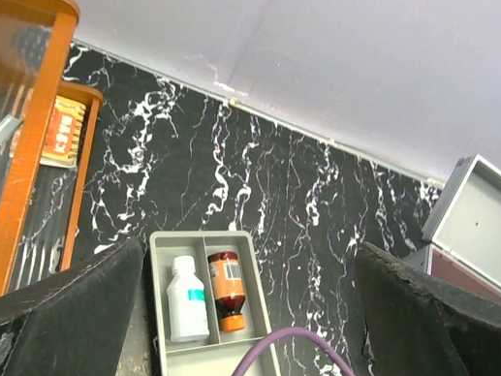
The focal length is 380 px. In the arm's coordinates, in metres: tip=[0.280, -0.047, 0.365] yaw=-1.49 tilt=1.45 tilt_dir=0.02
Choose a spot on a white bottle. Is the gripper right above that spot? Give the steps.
White bottle: pixel (185, 291)
Going straight down, the gripper lands at: (114, 372)
Offset right in the picture ≈ 0.059 m
Offset up in the picture ≈ 0.089 m
Picture right, in the arm's axes = (cos(yaw), sin(yaw)) = (cos(-1.49), sin(-1.49)) = (0.081, -0.997)
Picture up, in the arm's axes = (-sin(yaw), cos(yaw)) = (0.997, 0.081)
Move = offset right × picture right + offset up × picture up = 0.059 × (0.081, -0.997) + 0.089 × (0.997, 0.081) = (0.094, -0.052) m
Goal = tip + move = (0.280, -0.047) + (0.094, -0.052) = (0.374, -0.099) m
Distance to move = √(0.094² + (-0.052)²) = 0.107 m
Lined up (within 0.02 m)? 0.107 ≥ 0.02, so no
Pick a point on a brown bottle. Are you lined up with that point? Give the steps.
Brown bottle: pixel (226, 277)
Going straight down, the gripper lands at: (114, 372)
Offset right in the picture ≈ 0.110 m
Offset up in the picture ≈ 0.115 m
Picture right, in the arm's axes = (cos(yaw), sin(yaw)) = (cos(-1.49), sin(-1.49)) = (0.081, -0.997)
Picture up, in the arm's axes = (-sin(yaw), cos(yaw)) = (0.997, 0.081)
Move = offset right × picture right + offset up × picture up = 0.110 × (0.081, -0.997) + 0.115 × (0.997, 0.081) = (0.124, -0.100) m
Goal = tip + move = (0.280, -0.047) + (0.124, -0.100) = (0.404, -0.147) m
Distance to move = √(0.124² + (-0.100)²) = 0.159 m
Lined up (within 0.02 m)? 0.159 ≥ 0.02, so no
